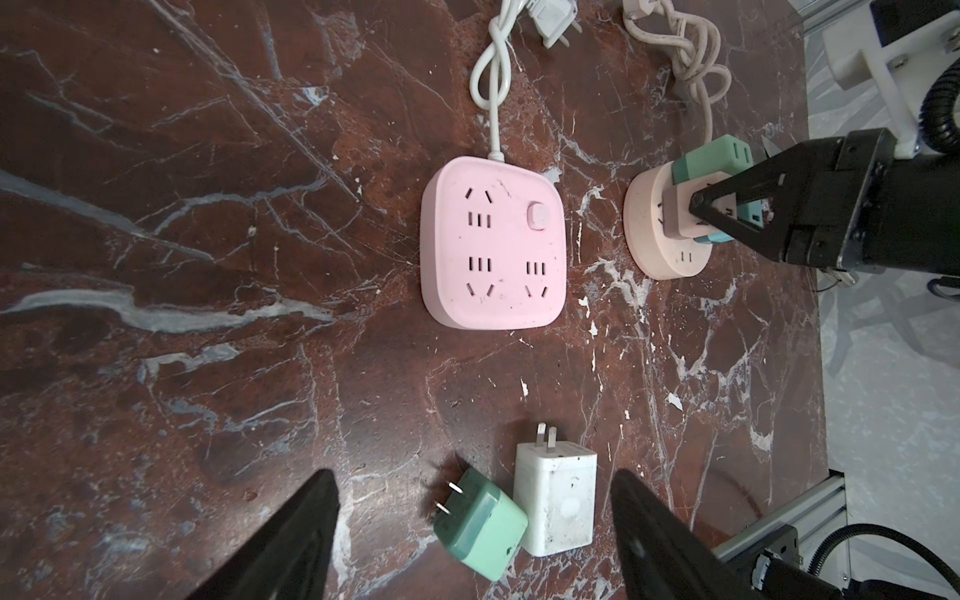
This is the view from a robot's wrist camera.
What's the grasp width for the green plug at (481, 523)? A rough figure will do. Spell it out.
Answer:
five centimetres
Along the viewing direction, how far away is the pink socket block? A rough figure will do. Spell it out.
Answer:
twenty-one centimetres
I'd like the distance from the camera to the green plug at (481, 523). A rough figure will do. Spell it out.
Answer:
twenty centimetres
